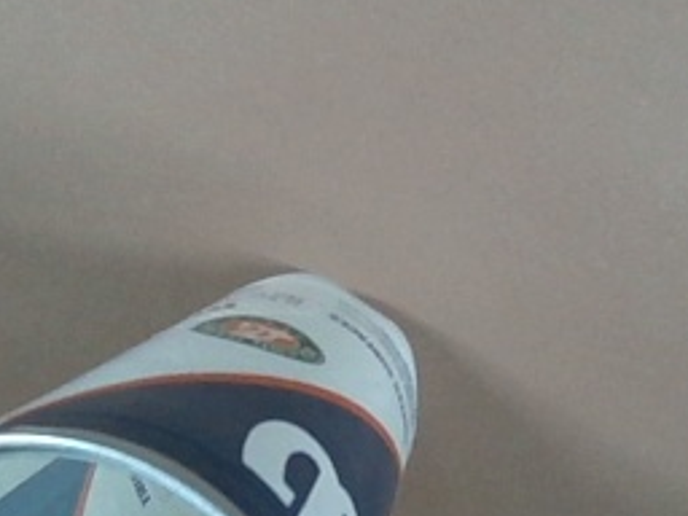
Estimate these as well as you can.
1. Give me the range from the camera to the can seen at column 232, row 452. Measure in cm. Number only.
15.4
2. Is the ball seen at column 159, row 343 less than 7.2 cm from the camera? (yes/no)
Can't see any ball
